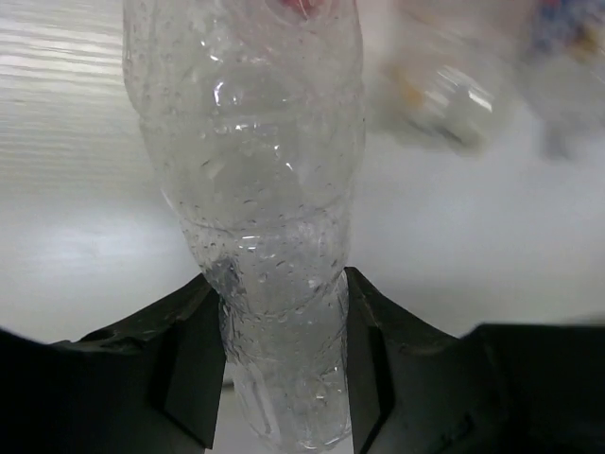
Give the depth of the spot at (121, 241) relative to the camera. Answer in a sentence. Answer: Along the camera's viewing axis, the spot at (121, 241) is 7.6 inches out.
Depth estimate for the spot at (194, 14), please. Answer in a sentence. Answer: The camera is separated from the spot at (194, 14) by 5.3 inches.
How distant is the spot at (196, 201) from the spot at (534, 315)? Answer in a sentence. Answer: As the crow flies, the spot at (534, 315) to the spot at (196, 201) is 12.3 inches.
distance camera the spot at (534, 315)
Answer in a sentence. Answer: Relative to the camera, the spot at (534, 315) sits at a depth of 12.5 inches.
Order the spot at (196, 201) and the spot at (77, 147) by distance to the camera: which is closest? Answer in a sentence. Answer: Measured from the camera, the closer of the spot at (196, 201) and the spot at (77, 147) is the spot at (196, 201).
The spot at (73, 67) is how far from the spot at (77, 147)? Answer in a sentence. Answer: The spot at (77, 147) and the spot at (73, 67) are 1.4 inches apart.
